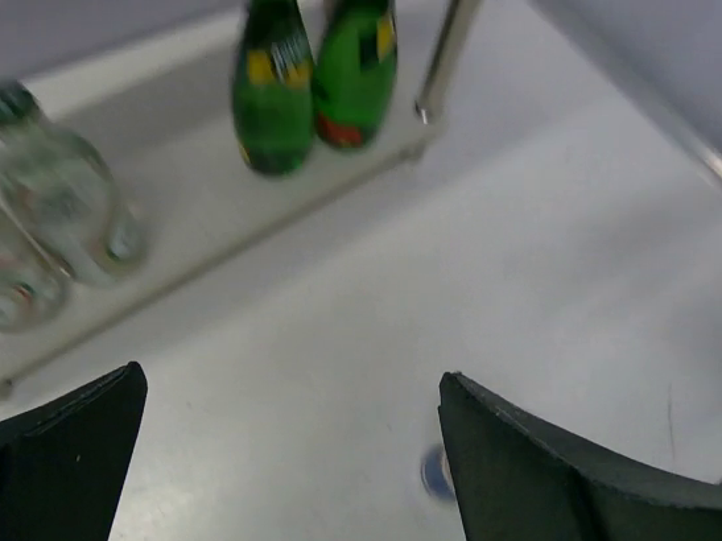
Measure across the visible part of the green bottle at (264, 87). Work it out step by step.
Real size ≈ 5.8 cm
Edges: (233, 88), (311, 86)
Apparent size = √((311 − 233)² + (88 − 86)²) = 78 px
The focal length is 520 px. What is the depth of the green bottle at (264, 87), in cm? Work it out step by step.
Depth = focal length × real size ÷ apparent size = 520 × 5.8 ÷ 78 = 38.7 cm
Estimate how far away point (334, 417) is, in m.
0.442
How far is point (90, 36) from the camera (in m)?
0.558
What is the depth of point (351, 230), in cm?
51.3
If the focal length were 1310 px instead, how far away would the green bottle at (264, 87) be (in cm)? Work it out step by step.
Depth = focal length × real size ÷ apparent size = 1310 × 5.8 ÷ 78 = 97.4 cm
